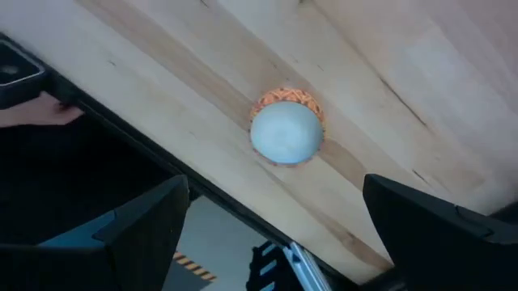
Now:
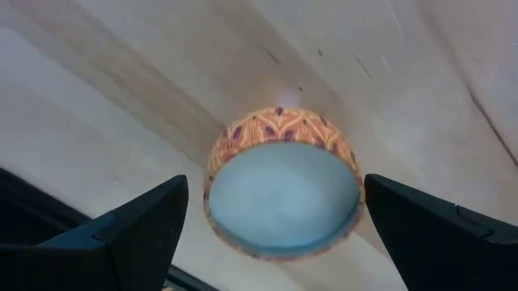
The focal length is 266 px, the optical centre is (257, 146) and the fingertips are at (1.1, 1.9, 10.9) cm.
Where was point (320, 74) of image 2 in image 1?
[298, 72]
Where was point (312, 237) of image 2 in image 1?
[299, 158]
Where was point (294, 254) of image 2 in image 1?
[290, 164]
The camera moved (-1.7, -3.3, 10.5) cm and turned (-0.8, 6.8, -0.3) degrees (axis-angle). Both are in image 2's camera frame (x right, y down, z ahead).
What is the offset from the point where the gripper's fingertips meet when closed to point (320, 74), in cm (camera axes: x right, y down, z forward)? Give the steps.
Same point in image 1: (298, 72)
Lens distortion: small
With the camera's turn undone = (298, 72) rotated by (0.8, -6.8, 0.3) degrees = (267, 69)
Parallax in x = 267 - 320 = -53 px
Pixels from centre = 267 - 257 = 10 px
Depth = (focal length * move right - pixels from centre * move ahead) / parallax = (266 * (-1.7) - 10 * 10.5) / (-53) = (-452.2 - 105) / (-53) = -557.2 / (-53) = 10.5 cm
Right of the camera = (x - centre x) * depth / focal length = (320 - 257) * 10.5 / 266 = 2.5 cm
Down from the camera = (y - centre y) * depth / focal length = (74 - 146) * 10.5 / 266 = -2.8 cm
Offset = (right, down, depth) - fingertips = (2.5, -2.8, 10.5) - (1.1, 1.9, 10.9) = (1.4, -4.7, -0.4) cm
Would closing now pinch that exact spot? no
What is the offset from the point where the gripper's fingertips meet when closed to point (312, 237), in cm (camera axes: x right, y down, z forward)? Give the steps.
Same point in image 1: (299, 158)
Lens distortion: small
With the camera's turn undone = (299, 158) rotated by (0.8, -6.8, 0.3) degrees = (267, 154)
Parallax in y = 154 - 237 = -83 px
Pixels from centre = 154 - 146 = 8 px
Depth = (focal length * move down - pixels from centre * move ahead) / parallax = (266 * (-3.3) - 8 * 10.5) / (-83) = (-877.8 - 84) / (-83) = -961.8 / (-83) = 11.6 cm
Right of the camera = (x - centre x) * depth / focal length = (312 - 257) * 11.6 / 266 = 2.4 cm
Down from the camera = (y - centre y) * depth / focal length = (237 - 146) * 11.6 / 266 = 4.0 cm
Offset = (right, down, depth) - fingertips = (2.4, 4.0, 11.6) - (1.1, 1.9, 10.9) = (1.3, 2.1, 0.7) cm
Would closing now pinch that exact spot? no
